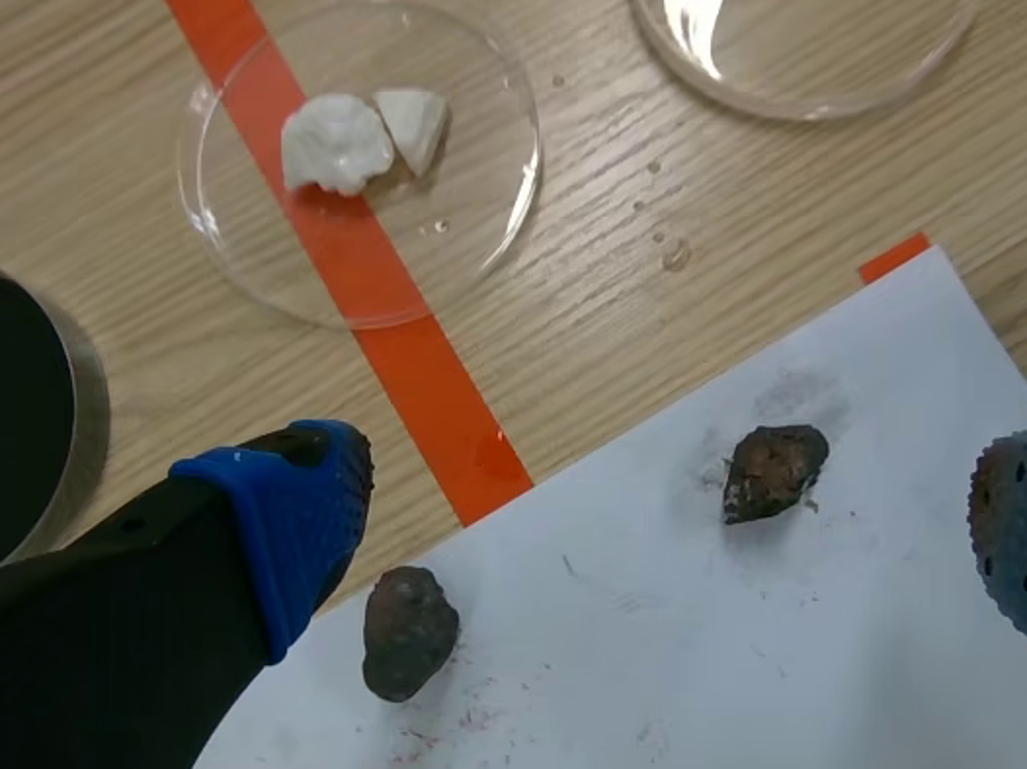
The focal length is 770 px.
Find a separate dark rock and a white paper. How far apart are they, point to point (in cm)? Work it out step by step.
Separate dark rock: pixel (410, 619), depth ~ 16.7 cm
White paper: pixel (688, 709), depth ~ 17.9 cm
Difference across the image ~ 6.6 cm
Depth difference = 17.9 - 16.7 = 1.2 cm
Straight-line distance = sqrt(difference across the image**2 + depth difference**2) = sqrt(6.6**2 + 1.2**2) = 6.7 cm
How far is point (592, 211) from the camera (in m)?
0.195
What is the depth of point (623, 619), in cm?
18.2
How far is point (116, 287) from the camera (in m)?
0.197
